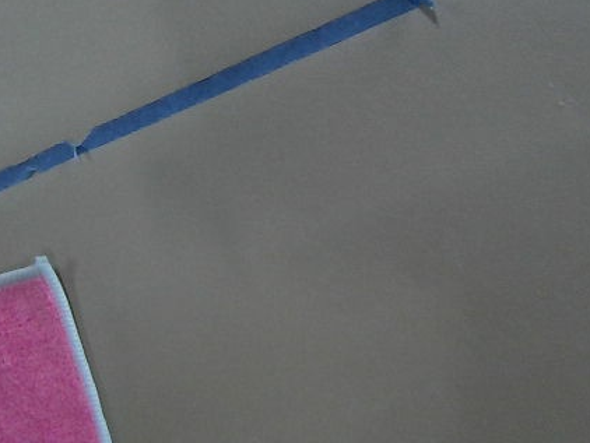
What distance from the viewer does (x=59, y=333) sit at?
342 millimetres

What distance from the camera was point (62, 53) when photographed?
334 mm

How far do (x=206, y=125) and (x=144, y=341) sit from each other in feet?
0.362

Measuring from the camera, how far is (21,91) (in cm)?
34.4

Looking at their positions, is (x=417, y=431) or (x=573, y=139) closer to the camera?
(x=573, y=139)

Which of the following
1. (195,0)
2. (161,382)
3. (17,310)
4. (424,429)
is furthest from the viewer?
(17,310)

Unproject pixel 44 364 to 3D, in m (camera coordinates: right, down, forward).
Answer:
(-0.127, 0.072, 0.347)

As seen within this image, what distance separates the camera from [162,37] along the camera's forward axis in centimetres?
31.2

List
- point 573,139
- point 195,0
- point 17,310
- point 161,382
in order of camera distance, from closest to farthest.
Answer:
point 573,139, point 195,0, point 161,382, point 17,310

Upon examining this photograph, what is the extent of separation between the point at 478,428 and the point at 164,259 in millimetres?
163

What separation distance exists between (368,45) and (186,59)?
89 millimetres

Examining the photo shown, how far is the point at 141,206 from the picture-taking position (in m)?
0.323

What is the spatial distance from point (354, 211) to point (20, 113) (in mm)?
186

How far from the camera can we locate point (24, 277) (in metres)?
0.347

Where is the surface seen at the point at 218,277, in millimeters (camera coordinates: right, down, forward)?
(-35, 26, 310)

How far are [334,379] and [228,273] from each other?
6.9 centimetres

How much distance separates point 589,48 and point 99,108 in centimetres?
22.9

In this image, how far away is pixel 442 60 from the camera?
10.39 inches

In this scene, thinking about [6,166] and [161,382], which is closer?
[161,382]

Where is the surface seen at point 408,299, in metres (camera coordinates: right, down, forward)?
(0.049, 0.034, 0.277)

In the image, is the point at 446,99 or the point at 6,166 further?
the point at 6,166

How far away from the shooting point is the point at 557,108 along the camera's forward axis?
24.9 cm

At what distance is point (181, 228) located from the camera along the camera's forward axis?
31.5 centimetres
